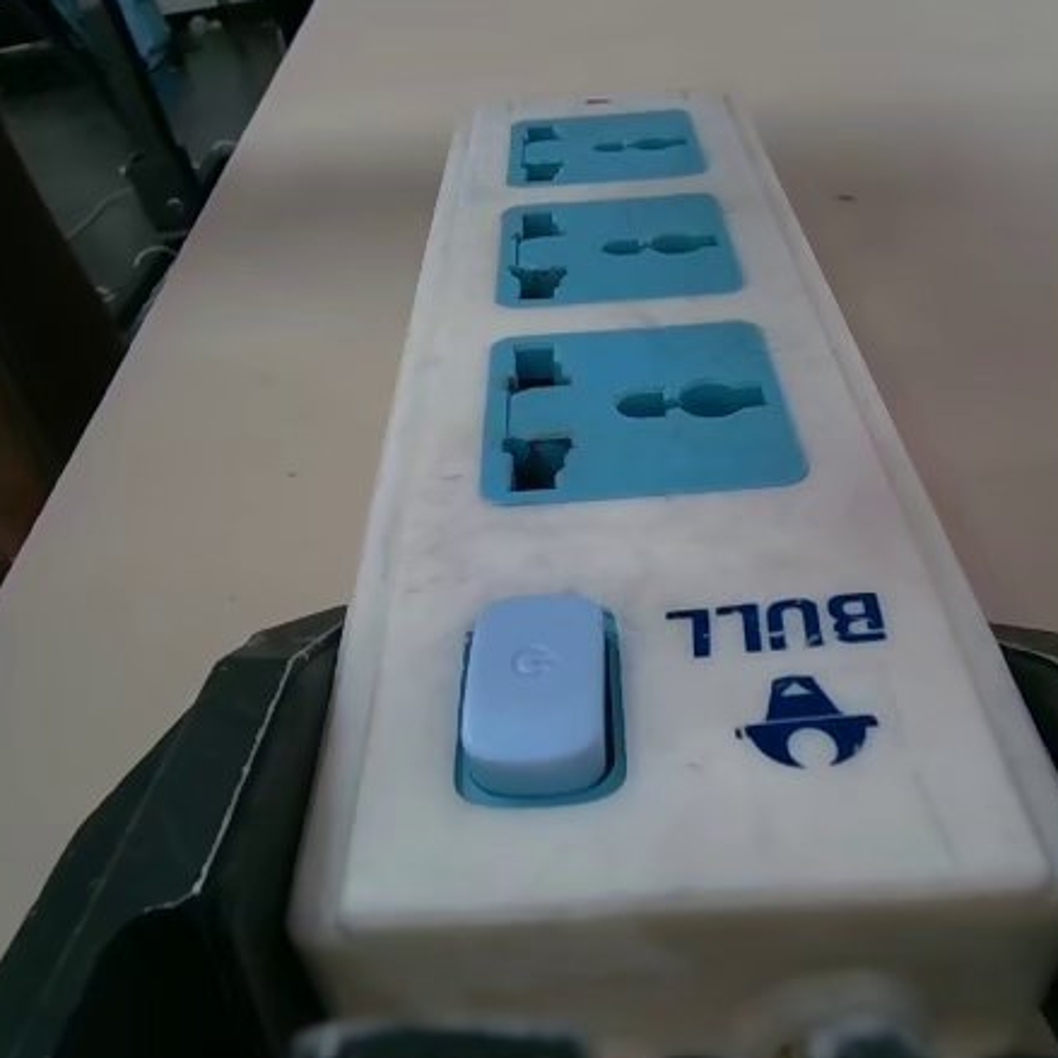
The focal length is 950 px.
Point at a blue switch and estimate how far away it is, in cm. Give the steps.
Position in the image: (531, 709)
Edge pixels: (463, 700), (605, 694)
Size in pixels = sqrt((605 - 463)^2 + (700 - 694)^2) = 142 px
Actual size ≈ 1.0 cm
Distance = focal length * actual size / size in pixels = 950 * 1.0 / 142 = 6.7 cm
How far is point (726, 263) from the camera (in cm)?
12.4
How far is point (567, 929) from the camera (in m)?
0.062
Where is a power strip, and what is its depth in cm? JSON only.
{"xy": [741, 777], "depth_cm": 6.7}
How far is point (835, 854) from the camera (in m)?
0.063
